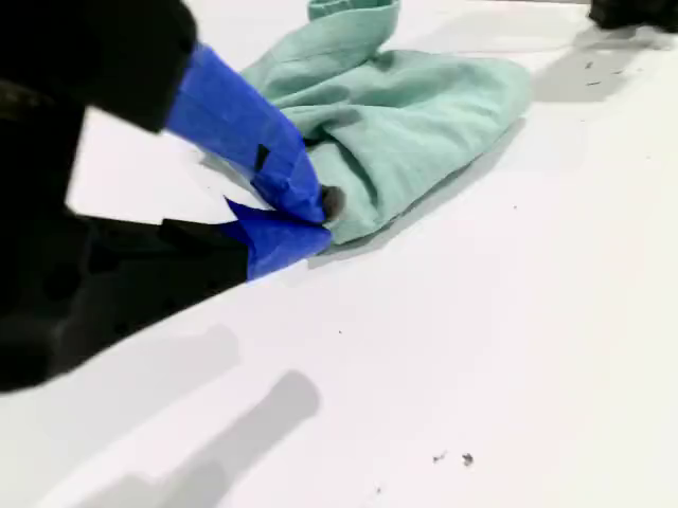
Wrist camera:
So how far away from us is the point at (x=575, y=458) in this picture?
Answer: 119 mm
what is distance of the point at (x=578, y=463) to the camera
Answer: 118 mm
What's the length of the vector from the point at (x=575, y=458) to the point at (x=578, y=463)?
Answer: 1 mm
